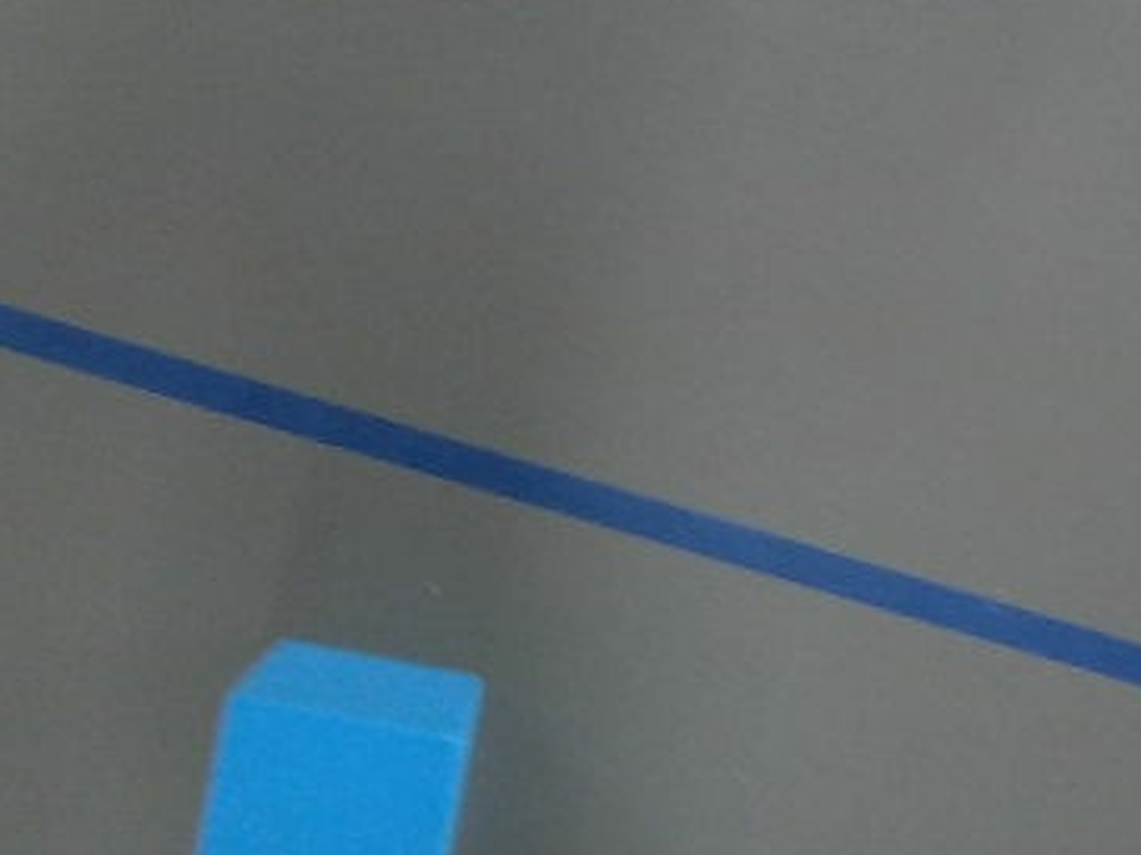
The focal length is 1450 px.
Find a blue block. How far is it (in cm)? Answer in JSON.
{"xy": [344, 749], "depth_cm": 27.6}
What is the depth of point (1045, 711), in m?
0.328
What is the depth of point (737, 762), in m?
0.323
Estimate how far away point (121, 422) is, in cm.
31.9
